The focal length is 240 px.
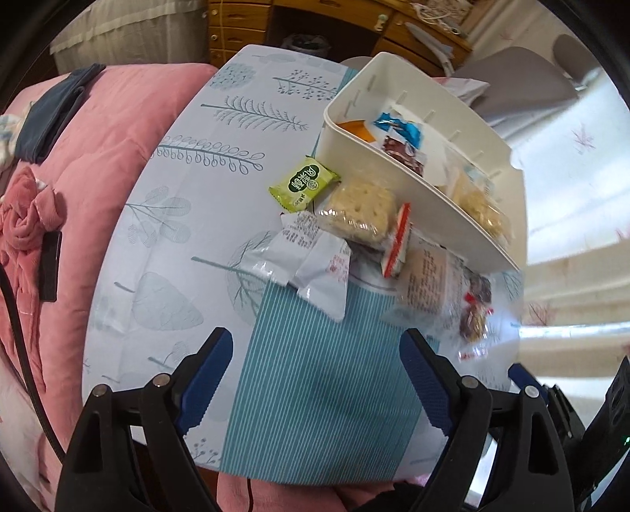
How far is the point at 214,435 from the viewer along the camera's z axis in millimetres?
196

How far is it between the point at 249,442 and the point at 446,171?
18.17 inches

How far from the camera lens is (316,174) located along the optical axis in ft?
0.840

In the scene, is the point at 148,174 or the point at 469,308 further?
the point at 469,308

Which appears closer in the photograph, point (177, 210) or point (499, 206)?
point (177, 210)

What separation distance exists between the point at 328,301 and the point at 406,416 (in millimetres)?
199

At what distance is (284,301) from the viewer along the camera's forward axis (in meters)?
0.241

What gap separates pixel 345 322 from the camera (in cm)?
25.1

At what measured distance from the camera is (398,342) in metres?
0.261

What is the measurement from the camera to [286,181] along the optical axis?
247 mm

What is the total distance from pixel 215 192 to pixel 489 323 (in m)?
0.424

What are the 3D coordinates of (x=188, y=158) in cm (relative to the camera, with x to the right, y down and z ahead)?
(-15.2, -13.2, 24.6)

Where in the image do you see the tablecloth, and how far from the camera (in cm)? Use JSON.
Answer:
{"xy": [189, 166], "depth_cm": 24.4}

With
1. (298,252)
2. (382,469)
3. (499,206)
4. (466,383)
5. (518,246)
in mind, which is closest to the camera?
(466,383)

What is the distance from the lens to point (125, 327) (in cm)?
19.6

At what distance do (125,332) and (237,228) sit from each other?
17.2cm

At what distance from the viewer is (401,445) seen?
0.236 metres

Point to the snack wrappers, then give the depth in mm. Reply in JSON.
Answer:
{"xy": [310, 259], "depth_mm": 184}

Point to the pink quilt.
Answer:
[110,130]

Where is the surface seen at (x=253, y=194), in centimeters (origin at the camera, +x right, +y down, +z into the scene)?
(-6.6, -8.0, 25.5)
